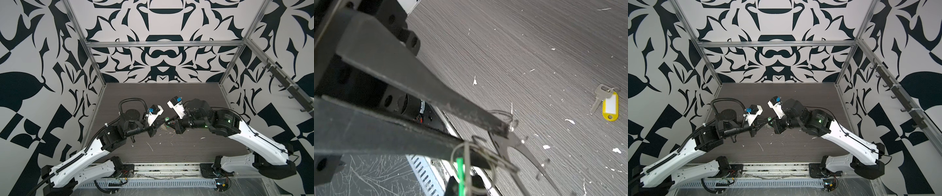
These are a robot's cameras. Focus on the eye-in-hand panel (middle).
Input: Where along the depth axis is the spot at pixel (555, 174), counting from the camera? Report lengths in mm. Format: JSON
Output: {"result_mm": 396}
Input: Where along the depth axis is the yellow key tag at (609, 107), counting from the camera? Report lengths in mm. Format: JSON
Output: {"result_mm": 377}
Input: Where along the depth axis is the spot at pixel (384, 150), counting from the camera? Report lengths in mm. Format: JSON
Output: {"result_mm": 93}
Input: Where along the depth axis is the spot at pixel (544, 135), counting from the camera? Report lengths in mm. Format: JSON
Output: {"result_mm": 414}
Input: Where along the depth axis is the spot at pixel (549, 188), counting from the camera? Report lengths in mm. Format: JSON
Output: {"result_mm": 397}
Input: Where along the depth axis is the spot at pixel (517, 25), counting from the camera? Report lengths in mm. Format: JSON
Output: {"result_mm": 476}
